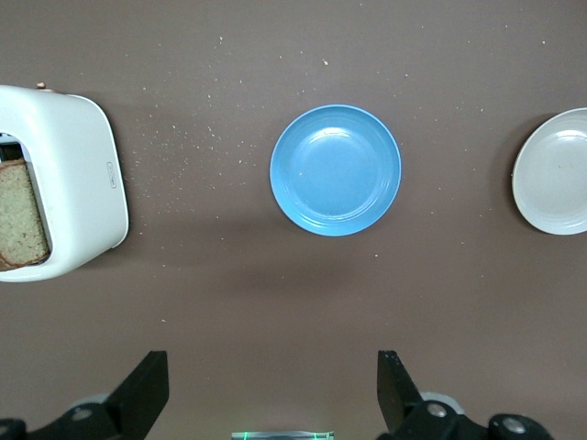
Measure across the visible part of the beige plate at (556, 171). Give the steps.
True span ≈ 17.9 cm
Opposite edges: (548, 120), (548, 233)
Span in the image = 233 − 120 = 113 px
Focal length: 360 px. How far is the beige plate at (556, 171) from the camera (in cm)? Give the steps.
Distance = focal length × true span / span in the image = 360 × 17.9 / 113 = 57.0 cm
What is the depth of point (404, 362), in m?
0.648
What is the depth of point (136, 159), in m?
0.547
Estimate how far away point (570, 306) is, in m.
0.631
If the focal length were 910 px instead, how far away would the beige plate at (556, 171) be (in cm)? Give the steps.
Distance = focal length × true span / span in the image = 910 × 17.9 / 113 = 144.2 cm
